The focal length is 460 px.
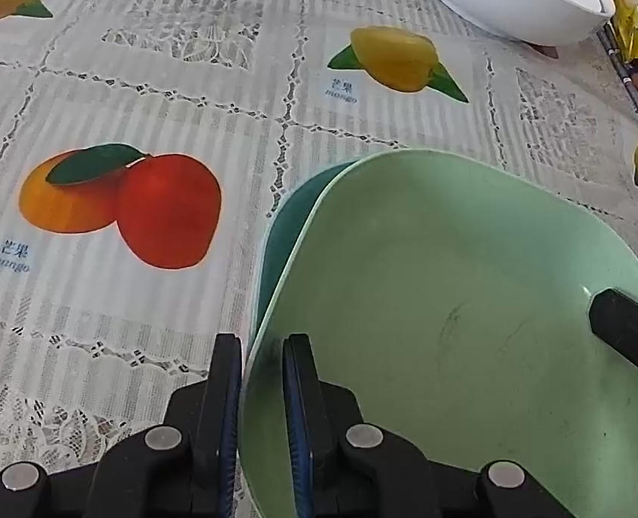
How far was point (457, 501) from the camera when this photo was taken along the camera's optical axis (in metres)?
0.07

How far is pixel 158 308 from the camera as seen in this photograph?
15.8cm

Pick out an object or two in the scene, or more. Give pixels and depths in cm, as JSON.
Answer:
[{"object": "light green plate", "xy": [456, 318], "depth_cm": 16.0}, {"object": "blue plate", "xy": [287, 220], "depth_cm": 14.9}]

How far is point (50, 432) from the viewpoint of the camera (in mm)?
128

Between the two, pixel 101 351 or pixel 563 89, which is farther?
pixel 563 89

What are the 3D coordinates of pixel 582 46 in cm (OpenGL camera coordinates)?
(26.5, 19.9, -36.4)

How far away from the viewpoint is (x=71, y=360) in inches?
5.55

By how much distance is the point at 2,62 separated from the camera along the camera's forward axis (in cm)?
18.1

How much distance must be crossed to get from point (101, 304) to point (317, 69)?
0.16 m

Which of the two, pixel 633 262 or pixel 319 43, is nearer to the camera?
pixel 633 262

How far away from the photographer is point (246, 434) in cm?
11.0

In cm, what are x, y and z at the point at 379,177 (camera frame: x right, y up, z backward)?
(2.1, 2.7, -15.3)

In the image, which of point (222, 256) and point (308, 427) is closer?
point (308, 427)

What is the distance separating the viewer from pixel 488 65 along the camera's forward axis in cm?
27.5

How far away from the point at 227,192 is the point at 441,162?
0.09 m

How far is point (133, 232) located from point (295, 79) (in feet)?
0.38

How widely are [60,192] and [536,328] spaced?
0.643 ft

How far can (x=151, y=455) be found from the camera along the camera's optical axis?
7.0cm
